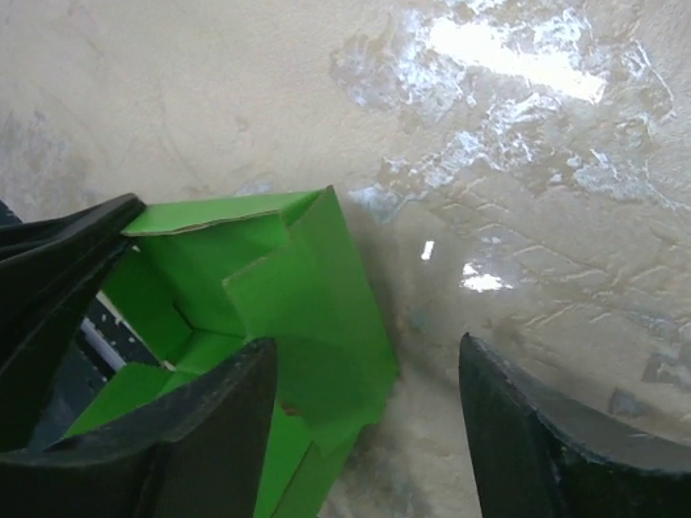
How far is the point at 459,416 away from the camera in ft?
0.61

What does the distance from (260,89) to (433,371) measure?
146 mm

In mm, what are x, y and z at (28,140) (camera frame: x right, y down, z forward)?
(-226, -84, 380)

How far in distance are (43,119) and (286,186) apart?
0.763ft

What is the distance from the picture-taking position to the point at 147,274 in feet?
0.81

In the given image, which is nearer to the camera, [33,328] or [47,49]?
[33,328]

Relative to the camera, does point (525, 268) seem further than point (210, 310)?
No

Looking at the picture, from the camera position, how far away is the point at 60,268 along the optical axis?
0.17 m

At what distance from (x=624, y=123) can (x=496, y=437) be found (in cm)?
10.4

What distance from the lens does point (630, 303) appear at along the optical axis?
0.15 meters

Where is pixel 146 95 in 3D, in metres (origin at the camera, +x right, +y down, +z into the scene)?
(-0.109, -0.090, 0.291)

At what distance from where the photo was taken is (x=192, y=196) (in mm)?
271

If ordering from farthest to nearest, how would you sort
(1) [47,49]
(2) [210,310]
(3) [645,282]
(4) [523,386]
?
(1) [47,49]
(2) [210,310]
(3) [645,282]
(4) [523,386]

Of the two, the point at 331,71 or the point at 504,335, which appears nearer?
the point at 504,335

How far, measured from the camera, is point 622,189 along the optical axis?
0.493 ft

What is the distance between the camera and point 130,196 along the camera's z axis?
212mm

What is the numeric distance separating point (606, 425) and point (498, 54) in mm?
132

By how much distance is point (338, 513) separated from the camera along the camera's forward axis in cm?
22.2

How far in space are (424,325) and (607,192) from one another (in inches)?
3.08

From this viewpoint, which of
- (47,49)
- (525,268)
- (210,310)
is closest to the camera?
(525,268)

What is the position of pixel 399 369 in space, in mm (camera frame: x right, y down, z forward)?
(21, 43, 200)

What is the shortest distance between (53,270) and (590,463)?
6.67 inches

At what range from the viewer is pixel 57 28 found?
34.7 centimetres
